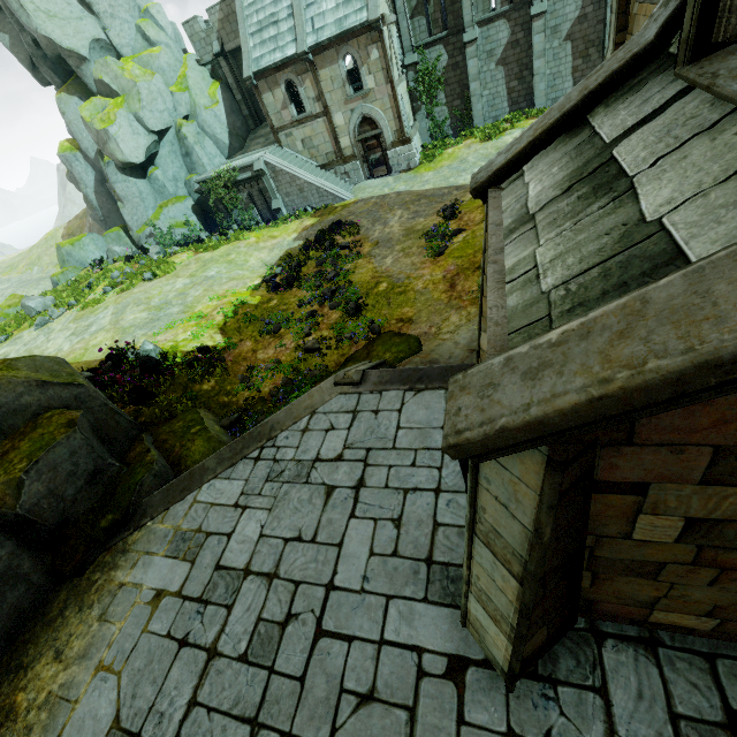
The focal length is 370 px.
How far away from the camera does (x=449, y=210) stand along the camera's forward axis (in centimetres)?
1655

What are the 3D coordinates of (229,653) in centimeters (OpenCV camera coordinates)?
(-205, 422, 545)

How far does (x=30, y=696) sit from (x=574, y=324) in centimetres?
942

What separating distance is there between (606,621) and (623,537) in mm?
2353

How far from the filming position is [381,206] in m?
20.8

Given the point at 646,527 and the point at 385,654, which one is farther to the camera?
the point at 385,654

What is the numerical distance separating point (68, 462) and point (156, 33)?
1207 inches

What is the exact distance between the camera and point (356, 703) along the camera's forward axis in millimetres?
4590

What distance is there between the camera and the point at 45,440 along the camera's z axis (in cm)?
769

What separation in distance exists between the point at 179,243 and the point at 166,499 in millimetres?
23320

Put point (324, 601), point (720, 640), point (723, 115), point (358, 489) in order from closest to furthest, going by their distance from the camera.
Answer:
point (723, 115), point (720, 640), point (324, 601), point (358, 489)

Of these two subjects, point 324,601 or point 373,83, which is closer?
point 324,601

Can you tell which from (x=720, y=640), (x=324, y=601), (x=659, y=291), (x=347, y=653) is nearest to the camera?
(x=659, y=291)

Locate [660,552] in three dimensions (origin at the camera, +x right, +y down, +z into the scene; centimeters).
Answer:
(235, 148, 296)

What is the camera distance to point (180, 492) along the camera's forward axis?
8.10 meters

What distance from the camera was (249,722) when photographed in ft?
15.7

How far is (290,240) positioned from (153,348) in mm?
11367

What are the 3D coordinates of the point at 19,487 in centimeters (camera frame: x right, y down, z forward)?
(-671, 229, 708)

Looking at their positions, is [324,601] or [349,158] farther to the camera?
[349,158]

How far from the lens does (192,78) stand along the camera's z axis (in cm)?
2562

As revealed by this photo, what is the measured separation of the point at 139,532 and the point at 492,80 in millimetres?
29617

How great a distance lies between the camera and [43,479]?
24.3 feet

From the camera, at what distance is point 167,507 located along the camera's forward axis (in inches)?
311
